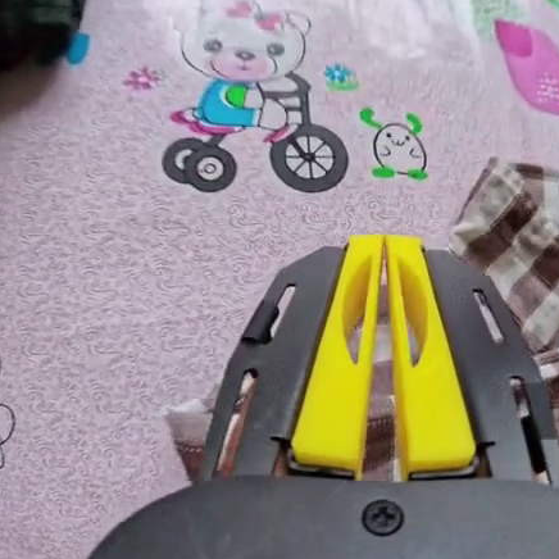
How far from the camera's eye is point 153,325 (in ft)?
0.799

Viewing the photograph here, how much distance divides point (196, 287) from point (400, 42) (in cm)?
28.5

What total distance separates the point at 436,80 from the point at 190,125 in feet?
0.746

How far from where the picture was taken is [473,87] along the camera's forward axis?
0.288 metres

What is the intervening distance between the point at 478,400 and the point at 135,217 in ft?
0.792

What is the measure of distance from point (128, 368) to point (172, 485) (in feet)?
0.285

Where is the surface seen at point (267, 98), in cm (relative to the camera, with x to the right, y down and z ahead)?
(-1.5, -14.1, 26.5)

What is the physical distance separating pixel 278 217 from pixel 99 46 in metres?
0.216

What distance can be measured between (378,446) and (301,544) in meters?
0.194

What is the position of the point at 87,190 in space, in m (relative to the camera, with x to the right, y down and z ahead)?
(-0.143, -0.060, 0.245)

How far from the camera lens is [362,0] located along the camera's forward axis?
28.3cm

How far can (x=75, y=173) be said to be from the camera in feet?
0.804

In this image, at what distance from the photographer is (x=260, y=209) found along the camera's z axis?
25.8 cm

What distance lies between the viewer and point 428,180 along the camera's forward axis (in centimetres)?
27.4

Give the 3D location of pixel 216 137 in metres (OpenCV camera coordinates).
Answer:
(-0.051, -0.103, 0.258)

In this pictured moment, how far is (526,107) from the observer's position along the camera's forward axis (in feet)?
0.972

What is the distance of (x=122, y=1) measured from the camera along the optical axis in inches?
10.14

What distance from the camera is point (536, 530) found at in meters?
0.039
